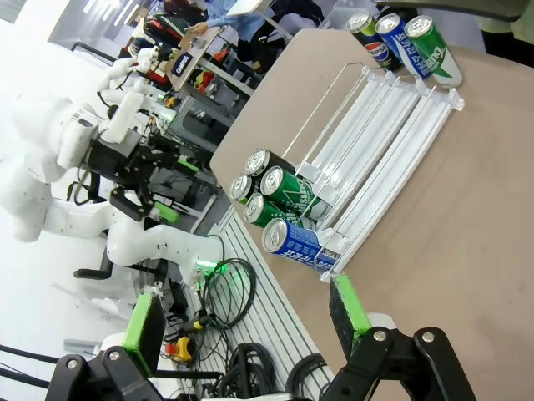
The rack near x=373, y=142 won't move. To reach it, does the blue can near x=286, y=240 go up or down in the image?
up
State which way the rack near x=373, y=142 must move sideways for it to be horizontally centred in the photo.
left
Please say whether the blue can near x=286, y=240 appears left or right of the rack near x=373, y=142 in the photo.
left
The green can near x=289, y=191: which way does the rack near x=373, y=142 have to move to get there, right or left?
left
Would the blue can near x=286, y=240 turn out too wide for fingers spreading to 3 cm?
yes
